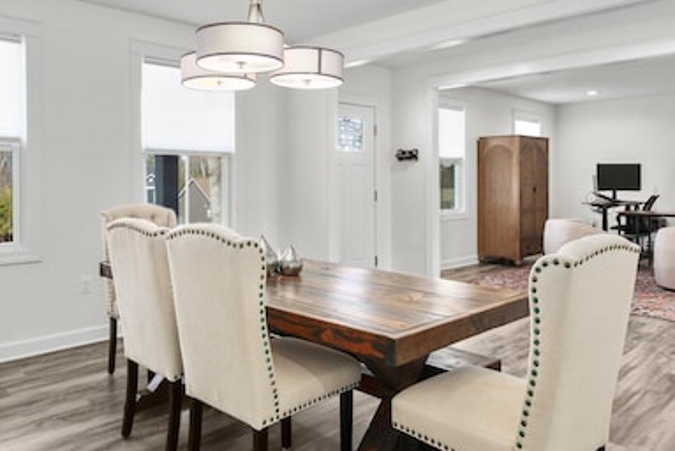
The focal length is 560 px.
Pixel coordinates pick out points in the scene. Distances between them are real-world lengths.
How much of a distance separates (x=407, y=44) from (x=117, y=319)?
2.94 meters

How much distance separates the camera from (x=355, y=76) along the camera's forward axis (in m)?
6.14

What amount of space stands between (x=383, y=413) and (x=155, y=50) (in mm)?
3518

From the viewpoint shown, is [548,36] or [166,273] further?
[548,36]

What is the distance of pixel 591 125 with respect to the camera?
942cm

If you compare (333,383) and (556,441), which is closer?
(556,441)

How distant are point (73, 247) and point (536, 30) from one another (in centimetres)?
427

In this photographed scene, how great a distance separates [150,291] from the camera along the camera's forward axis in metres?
2.36

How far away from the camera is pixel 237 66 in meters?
2.46

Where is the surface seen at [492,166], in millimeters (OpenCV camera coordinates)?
(2171, -846, 7868)

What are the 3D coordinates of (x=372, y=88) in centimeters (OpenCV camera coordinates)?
(40, -159, 638)

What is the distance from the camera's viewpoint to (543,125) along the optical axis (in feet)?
31.0

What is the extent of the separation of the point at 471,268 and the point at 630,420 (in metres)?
4.77

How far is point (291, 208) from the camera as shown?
5452 mm

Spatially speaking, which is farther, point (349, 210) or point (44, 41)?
point (349, 210)

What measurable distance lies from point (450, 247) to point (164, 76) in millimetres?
4597

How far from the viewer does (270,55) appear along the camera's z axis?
2.29m

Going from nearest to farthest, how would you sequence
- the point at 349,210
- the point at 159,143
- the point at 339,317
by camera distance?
the point at 339,317
the point at 159,143
the point at 349,210

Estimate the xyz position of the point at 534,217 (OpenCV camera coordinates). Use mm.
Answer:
(2812, -134, 8080)

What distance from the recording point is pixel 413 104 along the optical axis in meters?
6.40

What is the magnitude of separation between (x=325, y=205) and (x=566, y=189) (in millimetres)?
6041

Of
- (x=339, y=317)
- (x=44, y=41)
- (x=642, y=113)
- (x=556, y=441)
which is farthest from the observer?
(x=642, y=113)

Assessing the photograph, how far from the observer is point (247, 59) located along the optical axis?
7.77 ft
